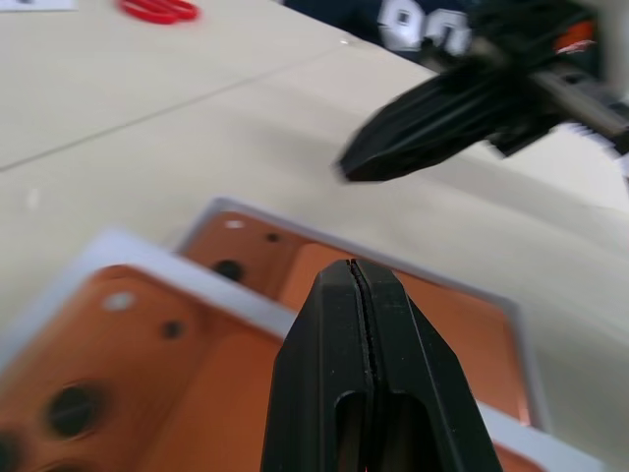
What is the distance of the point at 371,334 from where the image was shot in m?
0.066

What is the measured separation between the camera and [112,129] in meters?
0.270

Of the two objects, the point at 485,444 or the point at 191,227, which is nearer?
the point at 485,444

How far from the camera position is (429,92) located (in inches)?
6.35

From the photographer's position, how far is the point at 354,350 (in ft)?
0.204

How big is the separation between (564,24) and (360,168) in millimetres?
98

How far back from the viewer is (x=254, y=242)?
208mm

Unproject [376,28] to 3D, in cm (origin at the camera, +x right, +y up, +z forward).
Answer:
(13.6, 46.0, 83.8)

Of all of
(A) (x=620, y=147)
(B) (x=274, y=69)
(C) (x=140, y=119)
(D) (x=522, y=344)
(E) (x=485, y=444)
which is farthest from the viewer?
(B) (x=274, y=69)

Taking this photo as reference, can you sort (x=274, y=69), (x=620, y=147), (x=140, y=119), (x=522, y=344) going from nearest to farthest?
(x=620, y=147)
(x=522, y=344)
(x=140, y=119)
(x=274, y=69)

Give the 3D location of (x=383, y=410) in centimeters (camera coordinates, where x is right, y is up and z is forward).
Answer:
(1.0, -2.6, 5.9)

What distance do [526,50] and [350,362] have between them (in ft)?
0.499

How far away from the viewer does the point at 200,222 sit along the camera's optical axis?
0.719 feet

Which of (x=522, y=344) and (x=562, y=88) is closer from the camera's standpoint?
(x=562, y=88)

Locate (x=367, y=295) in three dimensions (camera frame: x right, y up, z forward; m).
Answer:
(0.010, -0.011, 0.075)

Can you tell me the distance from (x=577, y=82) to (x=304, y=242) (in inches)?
5.61

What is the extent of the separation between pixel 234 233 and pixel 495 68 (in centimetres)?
14.7

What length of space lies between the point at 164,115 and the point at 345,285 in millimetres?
275

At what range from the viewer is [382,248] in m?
0.239

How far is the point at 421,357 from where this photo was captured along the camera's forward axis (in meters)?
0.063

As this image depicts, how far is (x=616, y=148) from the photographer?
14.1cm

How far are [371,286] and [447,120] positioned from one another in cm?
10.6

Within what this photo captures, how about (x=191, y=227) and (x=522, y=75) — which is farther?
(x=191, y=227)
